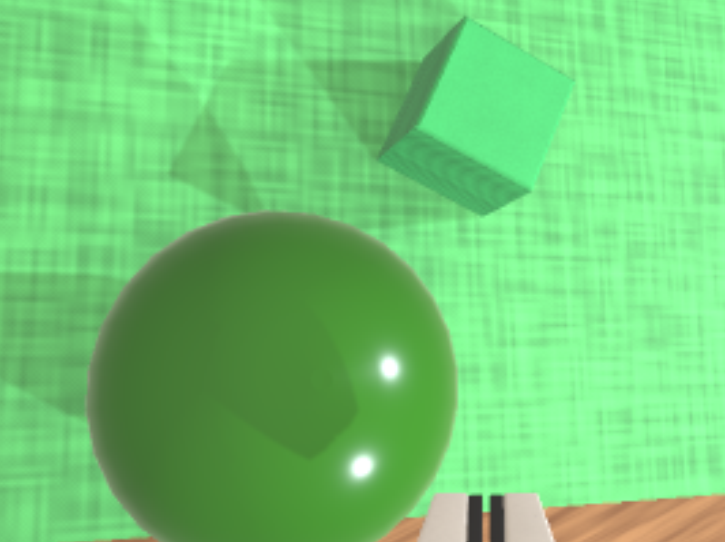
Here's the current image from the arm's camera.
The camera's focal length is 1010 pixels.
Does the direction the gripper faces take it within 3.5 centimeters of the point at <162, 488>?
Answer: no
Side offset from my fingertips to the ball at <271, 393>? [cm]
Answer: left 3.3 centimeters
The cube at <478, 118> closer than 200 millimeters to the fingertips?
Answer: yes
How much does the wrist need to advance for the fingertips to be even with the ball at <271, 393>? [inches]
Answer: about 0.3 inches
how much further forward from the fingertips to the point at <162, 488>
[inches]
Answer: about 0.4 inches
